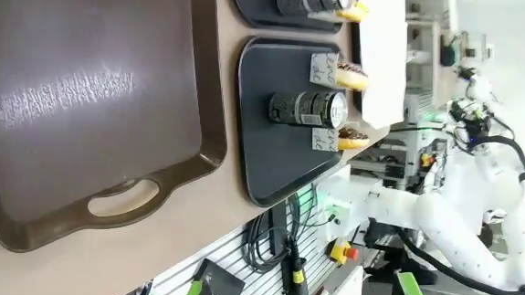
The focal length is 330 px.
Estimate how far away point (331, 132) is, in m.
0.60
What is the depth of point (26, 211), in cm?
22.8
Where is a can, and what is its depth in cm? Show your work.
Pixel: (306, 108)
Endpoints: (269, 105), (347, 111)
Apparent size = √((347 − 269)² + (111 − 105)²) = 78 px
Actual size ≈ 11.9 cm
Distance = focal length × actual size / apparent size = 330 × 11.9 / 78 = 50.3 cm
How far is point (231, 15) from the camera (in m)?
0.40
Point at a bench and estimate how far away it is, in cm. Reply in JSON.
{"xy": [215, 204], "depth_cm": 44.3}
